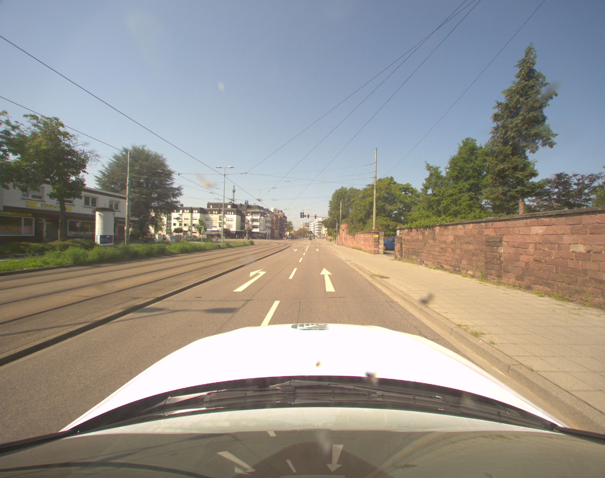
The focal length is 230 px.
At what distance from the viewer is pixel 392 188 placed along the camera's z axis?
42.8 metres

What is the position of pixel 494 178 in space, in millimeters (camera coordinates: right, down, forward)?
(10832, -3384, 13043)

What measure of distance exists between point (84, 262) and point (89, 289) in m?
6.04

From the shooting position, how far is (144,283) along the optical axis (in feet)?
24.8

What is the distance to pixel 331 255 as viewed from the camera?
19909mm

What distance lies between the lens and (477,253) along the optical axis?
24.9 feet

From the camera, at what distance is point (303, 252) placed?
2440 cm

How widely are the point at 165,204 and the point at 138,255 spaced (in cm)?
3826

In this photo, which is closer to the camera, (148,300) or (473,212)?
(148,300)

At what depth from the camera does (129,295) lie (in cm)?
607

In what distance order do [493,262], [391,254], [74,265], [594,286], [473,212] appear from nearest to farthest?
[594,286] → [493,262] → [74,265] → [391,254] → [473,212]

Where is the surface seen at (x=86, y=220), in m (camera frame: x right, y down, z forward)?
(-29.13, -2.29, 29.98)

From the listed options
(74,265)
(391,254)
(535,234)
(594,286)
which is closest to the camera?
(594,286)

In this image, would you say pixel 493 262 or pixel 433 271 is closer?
pixel 493 262

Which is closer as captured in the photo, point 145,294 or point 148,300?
point 148,300

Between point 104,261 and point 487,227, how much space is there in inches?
661

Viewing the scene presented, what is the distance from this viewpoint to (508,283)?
6351 mm

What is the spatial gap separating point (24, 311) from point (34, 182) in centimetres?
2185

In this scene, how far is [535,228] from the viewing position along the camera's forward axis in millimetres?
5629

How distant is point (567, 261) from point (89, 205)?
40699 mm

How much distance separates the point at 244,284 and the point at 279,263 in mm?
6653

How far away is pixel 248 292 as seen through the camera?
656cm

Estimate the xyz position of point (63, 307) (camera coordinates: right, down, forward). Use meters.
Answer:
(-5.38, 1.52, 5.00)
